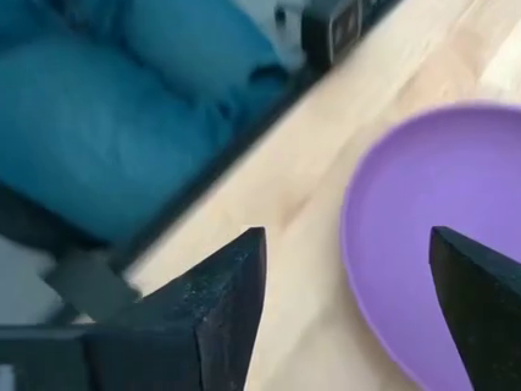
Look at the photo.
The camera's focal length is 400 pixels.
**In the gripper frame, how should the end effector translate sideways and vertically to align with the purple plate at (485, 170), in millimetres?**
104 millimetres right / 35 millimetres down

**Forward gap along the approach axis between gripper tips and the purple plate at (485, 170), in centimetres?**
15.4 centimetres

